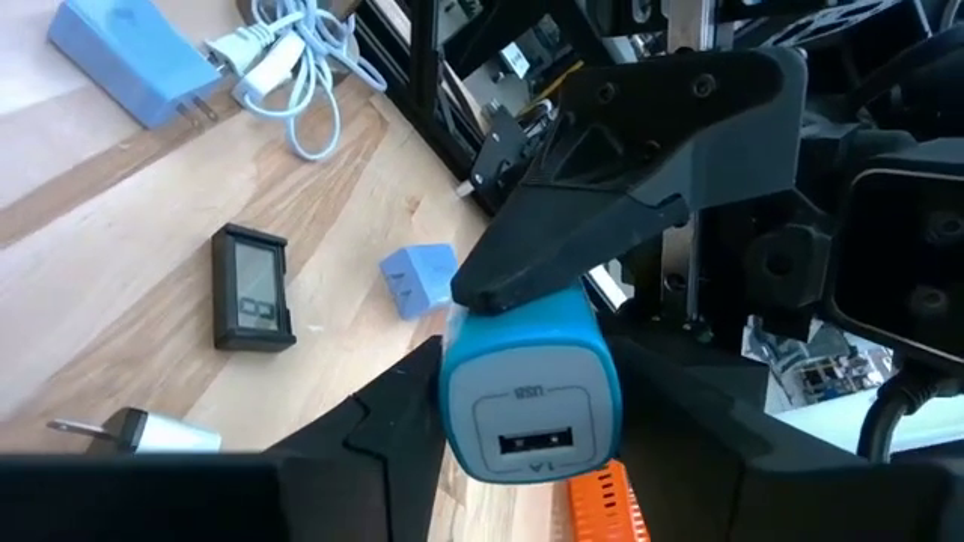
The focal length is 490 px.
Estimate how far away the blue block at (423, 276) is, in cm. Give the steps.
Physical span ≈ 4.7 cm
Endpoints: (412, 245), (436, 308)
Span in pixels = sqrt((436 - 412)^2 + (308 - 245)^2) = 67 px
Distance from the camera = focal length * physical span / span in pixels = 490 * 4.7 / 67 = 34.4 cm
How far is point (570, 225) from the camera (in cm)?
9.2
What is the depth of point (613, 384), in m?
0.082
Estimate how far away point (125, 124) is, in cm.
24.3
